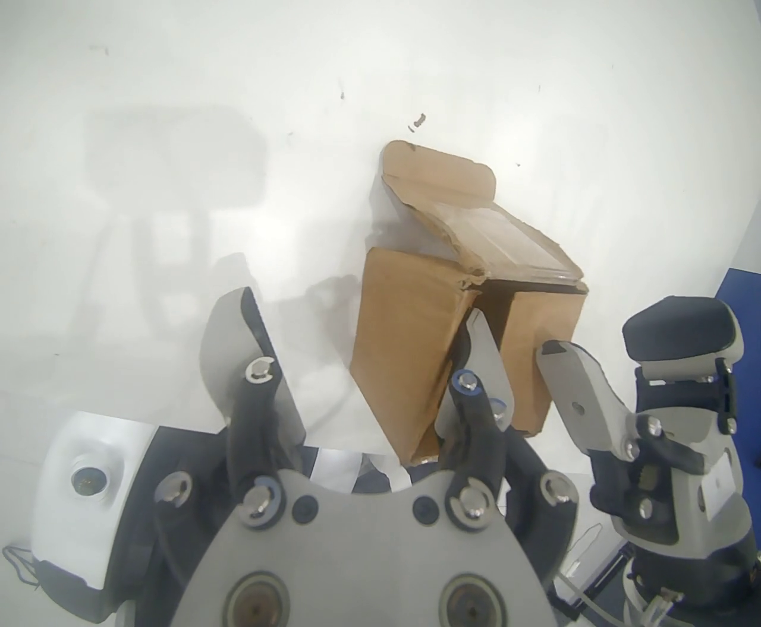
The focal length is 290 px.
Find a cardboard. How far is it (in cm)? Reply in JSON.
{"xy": [508, 271], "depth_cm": 10.5}
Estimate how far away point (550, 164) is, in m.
0.192
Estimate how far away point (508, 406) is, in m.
0.088
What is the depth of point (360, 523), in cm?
5.7
